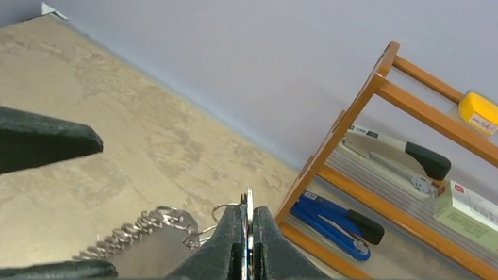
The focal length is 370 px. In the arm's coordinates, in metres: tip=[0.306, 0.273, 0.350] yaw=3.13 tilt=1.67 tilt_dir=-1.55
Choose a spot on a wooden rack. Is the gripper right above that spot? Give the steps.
Wooden rack: at (377, 85)
Where the gripper would land: below the image
Offset right in the image ≈ 0.153 m
Offset up in the image ≈ 0.237 m
Image right, in the arm's axes = (cos(yaw), sin(yaw)) = (cos(3.13), sin(3.13)) = (-1.000, 0.012)
Image up, in the arm's axes = (-sin(yaw), cos(yaw)) = (-0.012, -1.000)
Move = offset right × image right + offset up × image up = 0.153 × (-1.000, 0.012) + 0.237 × (-0.012, -1.000) = (-0.156, -0.235) m
Target = tip + move = (0.306, 0.273) + (-0.156, -0.235) = (0.150, 0.038) m
Length of the move = √((-0.156)² + (-0.235)²) = 0.282 m
Lined up (within 0.02 m)? 0.282 ≥ 0.02, so no
